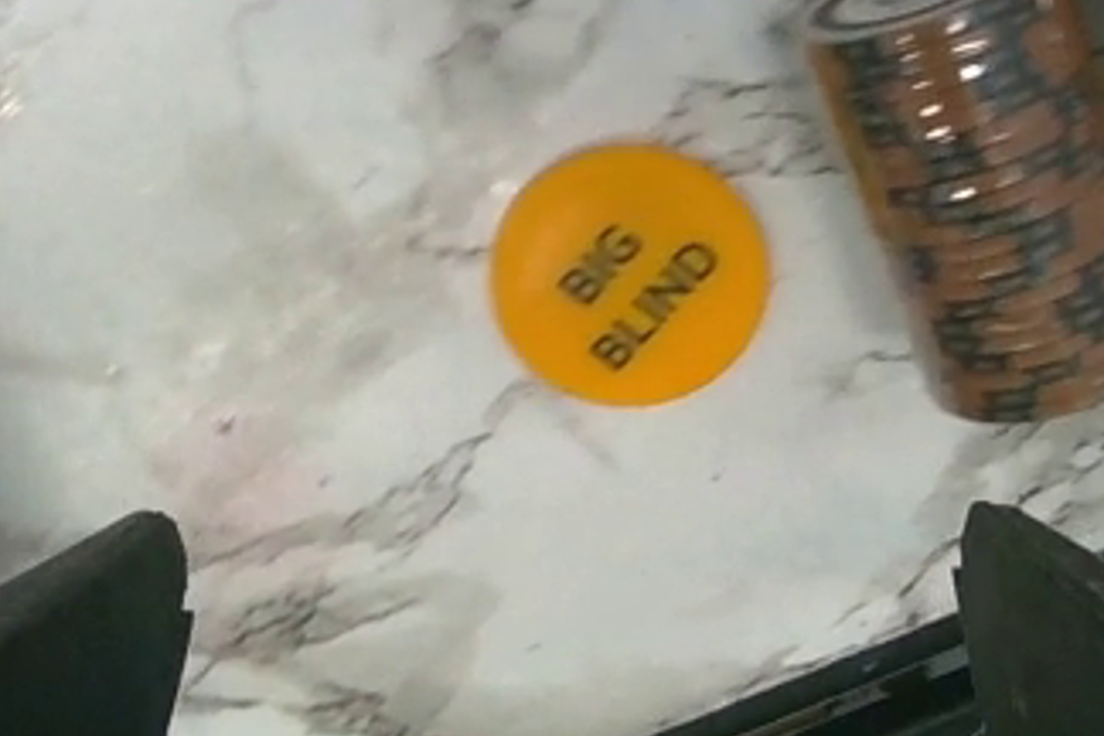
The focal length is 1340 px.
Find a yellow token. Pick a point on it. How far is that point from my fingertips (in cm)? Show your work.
Where the fingertips would meet: pixel (571, 543), depth ≈ 14.9 cm
Yellow token: pixel (632, 270), depth ≈ 23.3 cm
Ahead = object depth - fingertip depth = 23.3 - 14.9 = 8.4 cm
Right of the fingertips ≈ 0.7 cm
Down from the fingertips ≈ -3.6 cm
Straight-line distance = sqrt(ahead^2 + right^2 + down^2) = sqrt(8.4^2 + 0.7^2 + (-3.6)^2) = 9.2 cm
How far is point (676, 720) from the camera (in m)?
0.286
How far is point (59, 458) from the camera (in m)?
0.252
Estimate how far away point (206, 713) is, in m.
0.282
